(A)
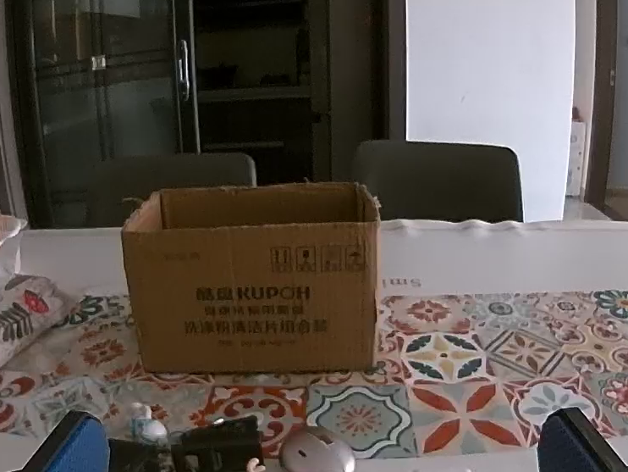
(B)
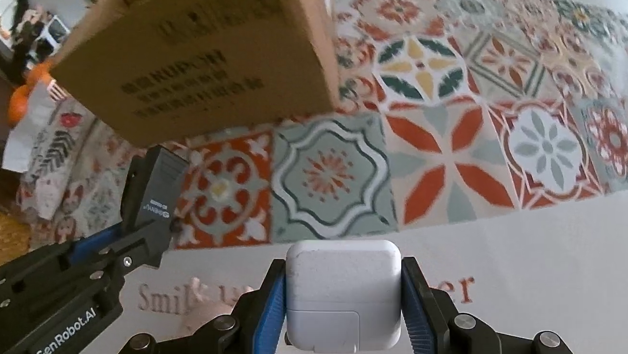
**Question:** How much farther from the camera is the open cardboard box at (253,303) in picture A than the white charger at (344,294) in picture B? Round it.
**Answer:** 14 inches.

